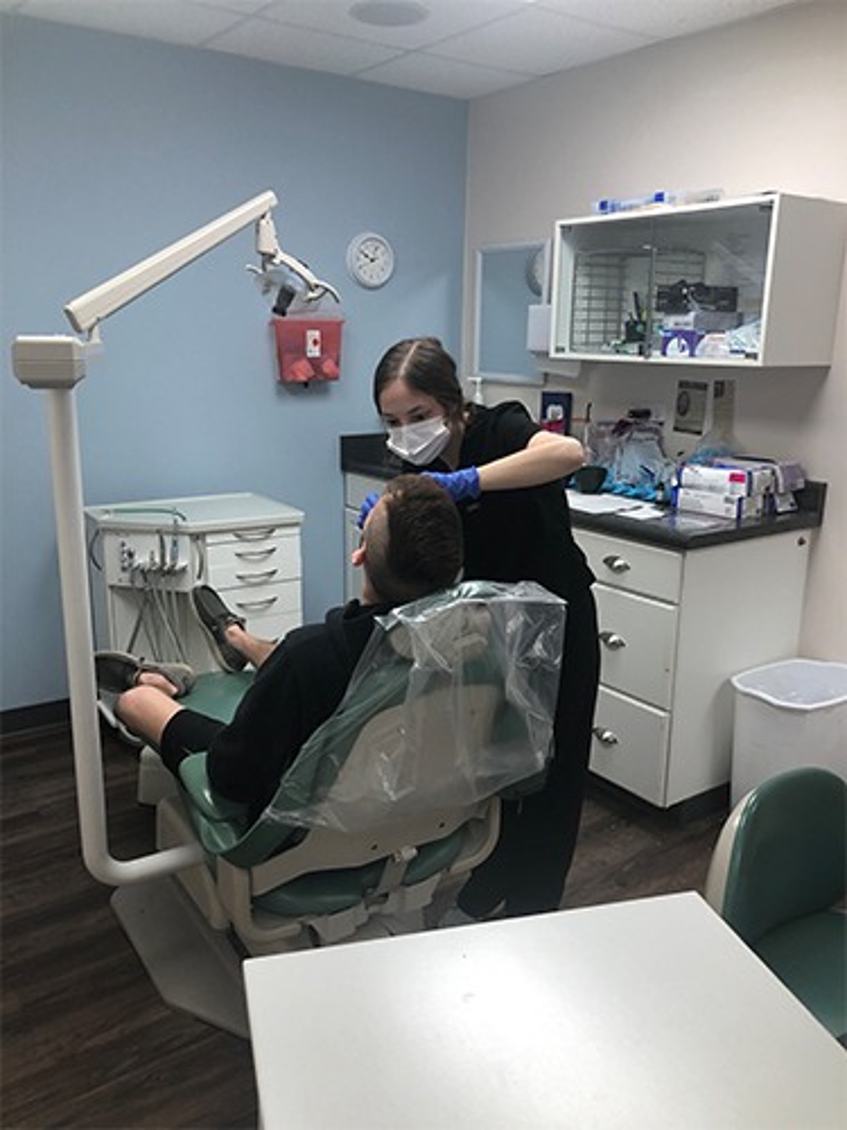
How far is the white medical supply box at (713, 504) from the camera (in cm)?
261.1
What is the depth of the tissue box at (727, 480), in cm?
258.8
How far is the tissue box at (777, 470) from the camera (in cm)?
263.7
